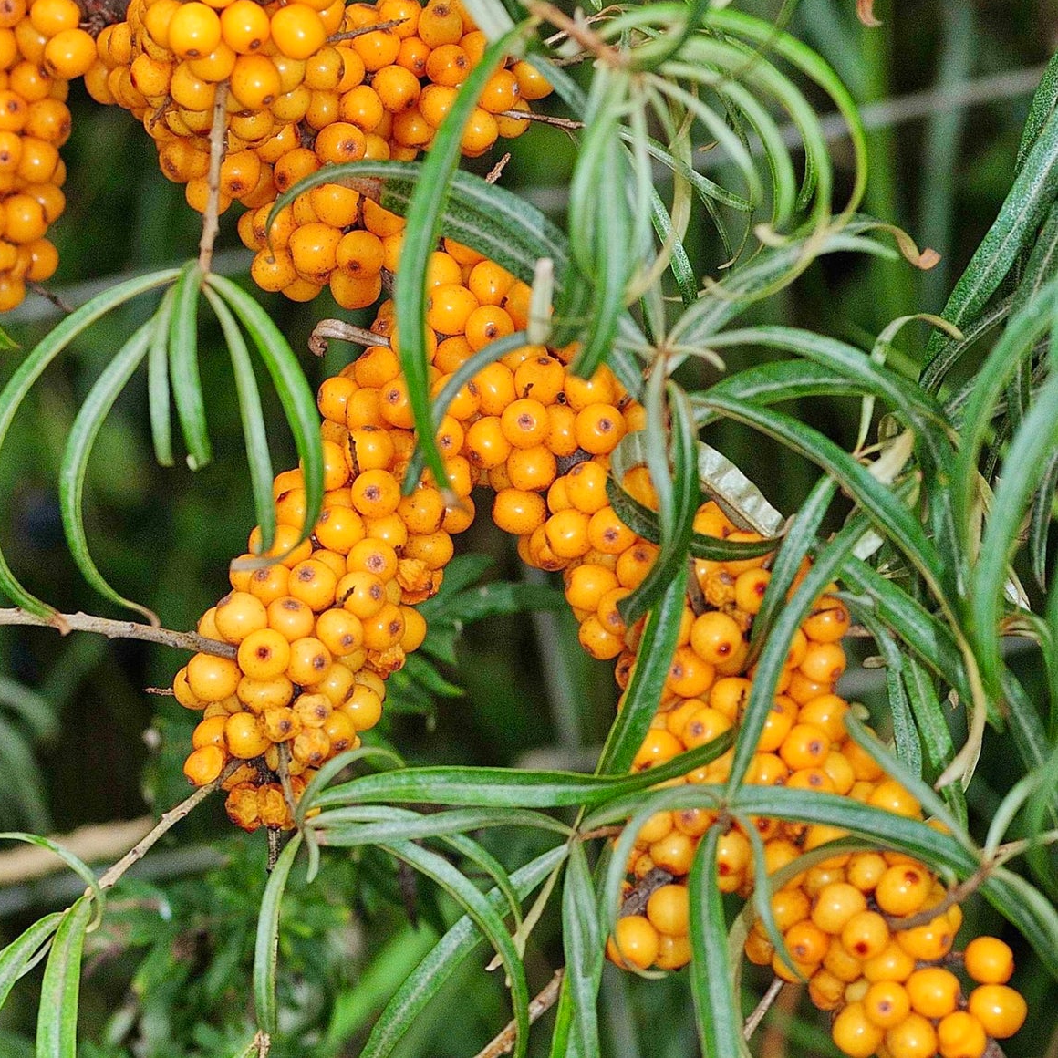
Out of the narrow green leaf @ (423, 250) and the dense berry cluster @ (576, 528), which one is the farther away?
The dense berry cluster is further away.
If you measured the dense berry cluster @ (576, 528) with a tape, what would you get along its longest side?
14.4cm.
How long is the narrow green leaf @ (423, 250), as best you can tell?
Best guess, 6.1cm.
